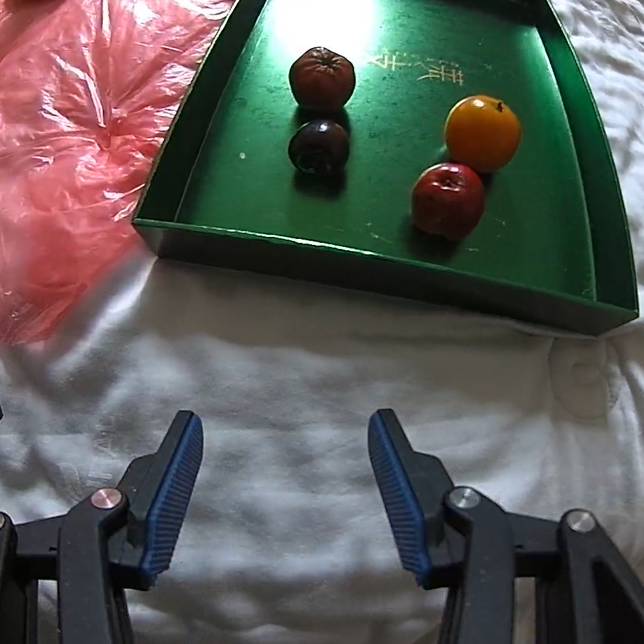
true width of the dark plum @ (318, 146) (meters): 0.027
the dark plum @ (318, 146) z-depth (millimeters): 171
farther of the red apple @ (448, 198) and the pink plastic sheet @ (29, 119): pink plastic sheet
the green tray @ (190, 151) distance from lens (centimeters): 18.8
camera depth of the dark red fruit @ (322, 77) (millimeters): 172
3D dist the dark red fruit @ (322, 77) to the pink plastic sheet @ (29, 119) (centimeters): 18.4
